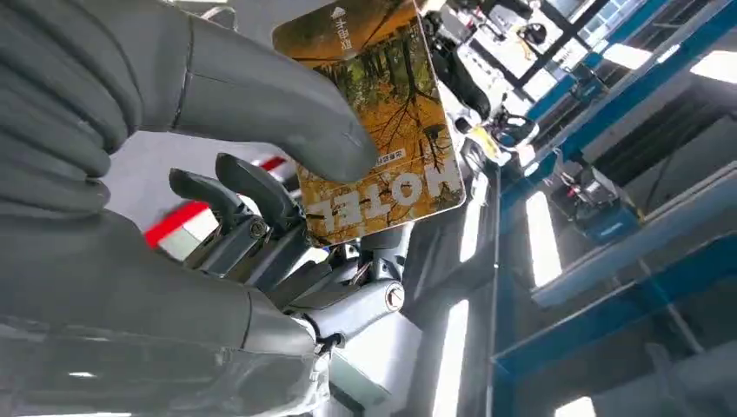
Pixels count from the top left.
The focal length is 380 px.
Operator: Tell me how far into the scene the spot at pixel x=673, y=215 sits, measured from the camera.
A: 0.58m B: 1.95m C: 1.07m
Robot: B: 1.95m
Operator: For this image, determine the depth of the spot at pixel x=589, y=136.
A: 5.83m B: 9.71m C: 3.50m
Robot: C: 3.50m
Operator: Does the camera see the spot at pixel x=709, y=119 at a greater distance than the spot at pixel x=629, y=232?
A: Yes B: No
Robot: A: Yes
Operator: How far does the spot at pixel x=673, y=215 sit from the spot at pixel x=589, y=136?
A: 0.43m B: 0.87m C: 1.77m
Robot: C: 1.77m
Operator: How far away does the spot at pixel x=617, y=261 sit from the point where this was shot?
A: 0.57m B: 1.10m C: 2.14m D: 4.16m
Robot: C: 2.14m
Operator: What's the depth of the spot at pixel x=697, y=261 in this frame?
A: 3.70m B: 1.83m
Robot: B: 1.83m
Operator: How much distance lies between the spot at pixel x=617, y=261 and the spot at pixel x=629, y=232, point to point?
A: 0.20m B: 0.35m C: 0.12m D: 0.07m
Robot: A: 0.20m
